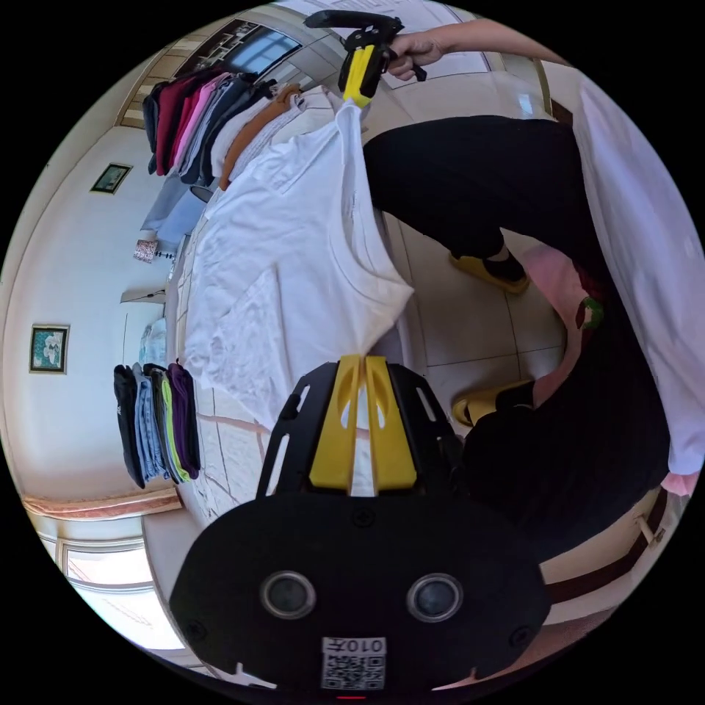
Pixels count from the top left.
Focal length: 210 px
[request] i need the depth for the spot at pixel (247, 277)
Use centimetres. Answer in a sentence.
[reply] Its depth is about 28.7 cm.
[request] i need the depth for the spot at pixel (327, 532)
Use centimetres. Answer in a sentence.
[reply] Its depth is about 4.2 cm.
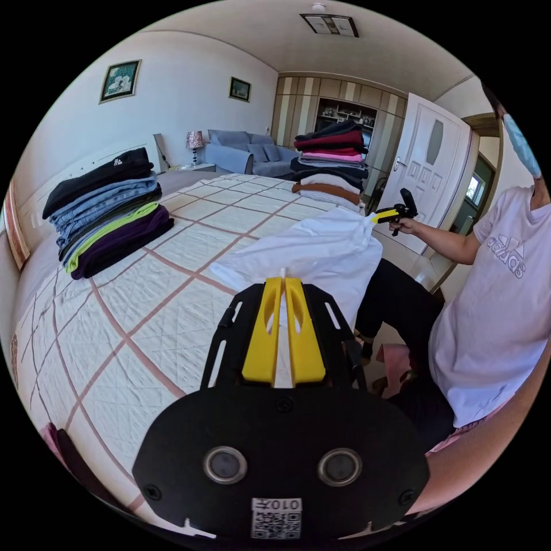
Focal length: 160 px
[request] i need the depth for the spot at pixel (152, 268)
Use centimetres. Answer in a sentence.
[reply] Its depth is about 31.7 cm.
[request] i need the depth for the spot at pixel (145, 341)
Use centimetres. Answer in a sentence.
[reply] Its depth is about 20.1 cm.
